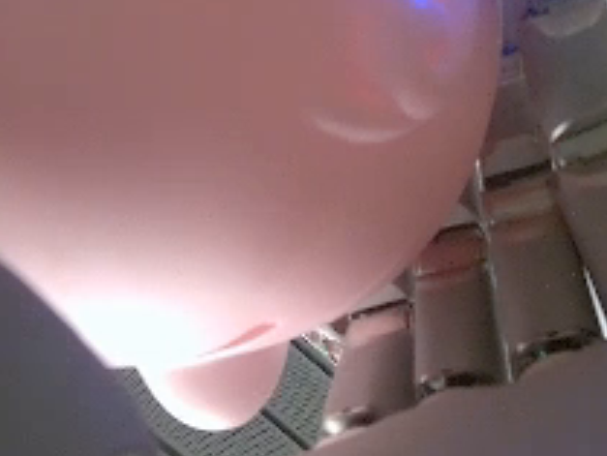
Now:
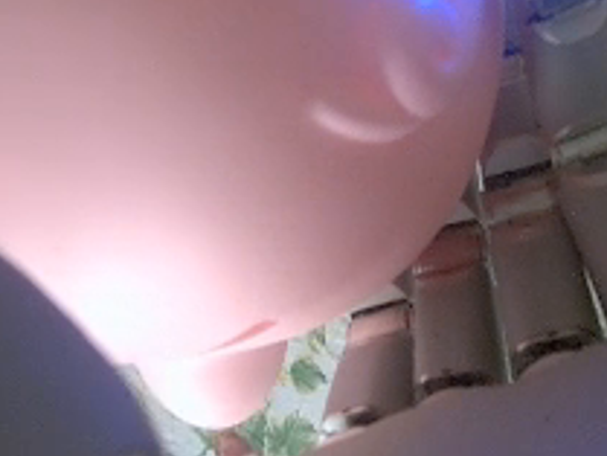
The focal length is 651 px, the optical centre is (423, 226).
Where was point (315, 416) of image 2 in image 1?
hidden
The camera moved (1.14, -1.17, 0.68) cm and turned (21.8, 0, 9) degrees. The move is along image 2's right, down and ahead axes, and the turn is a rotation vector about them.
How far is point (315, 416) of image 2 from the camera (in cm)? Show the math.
Same point in image 1: hidden, so can't triangulate
Estimated depth ≈ 61.0 cm
